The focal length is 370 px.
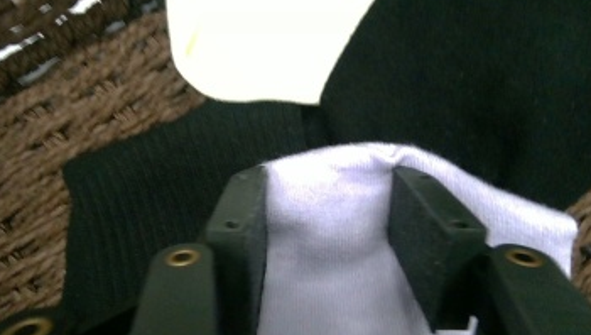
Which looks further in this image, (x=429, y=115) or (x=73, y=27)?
(x=73, y=27)

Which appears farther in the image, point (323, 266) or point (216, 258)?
point (323, 266)

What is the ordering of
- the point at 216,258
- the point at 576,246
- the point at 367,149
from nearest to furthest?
the point at 216,258 → the point at 367,149 → the point at 576,246

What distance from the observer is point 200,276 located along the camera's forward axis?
0.202 feet

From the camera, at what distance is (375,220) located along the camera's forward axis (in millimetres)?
94

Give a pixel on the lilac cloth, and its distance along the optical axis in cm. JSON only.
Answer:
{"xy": [330, 252], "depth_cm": 9.3}

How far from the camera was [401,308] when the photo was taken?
9.0 cm

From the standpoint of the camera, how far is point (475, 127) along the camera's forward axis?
0.108 metres

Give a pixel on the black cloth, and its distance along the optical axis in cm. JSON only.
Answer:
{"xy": [480, 75], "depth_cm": 10.4}

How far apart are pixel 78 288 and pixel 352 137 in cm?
9.2

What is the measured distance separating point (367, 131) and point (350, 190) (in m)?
0.024

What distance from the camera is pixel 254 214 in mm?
77

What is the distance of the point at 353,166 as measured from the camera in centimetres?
9.1

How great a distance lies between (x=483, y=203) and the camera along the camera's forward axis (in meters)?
0.089

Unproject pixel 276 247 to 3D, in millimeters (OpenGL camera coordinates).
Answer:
(-5, -20, -93)

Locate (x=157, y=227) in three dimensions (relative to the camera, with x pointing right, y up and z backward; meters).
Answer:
(-0.038, -0.017, -0.101)

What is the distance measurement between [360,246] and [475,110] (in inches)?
2.10

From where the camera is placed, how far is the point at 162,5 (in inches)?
5.21

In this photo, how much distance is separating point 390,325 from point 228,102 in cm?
7.9
